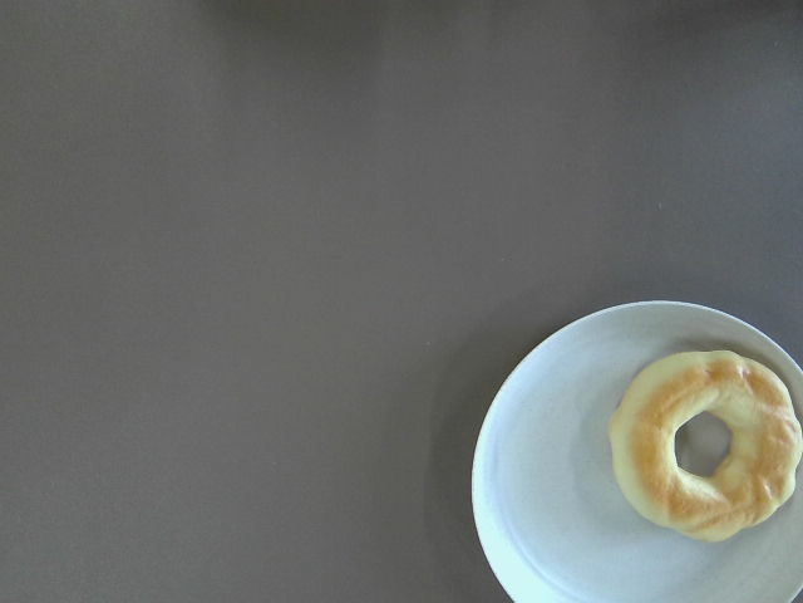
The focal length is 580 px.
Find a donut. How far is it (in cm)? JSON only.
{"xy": [723, 383], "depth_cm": 30.9}
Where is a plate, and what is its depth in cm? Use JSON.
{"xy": [561, 534], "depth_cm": 33.6}
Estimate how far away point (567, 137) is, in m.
0.337
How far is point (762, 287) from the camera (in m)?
0.340
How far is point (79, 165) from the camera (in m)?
0.337
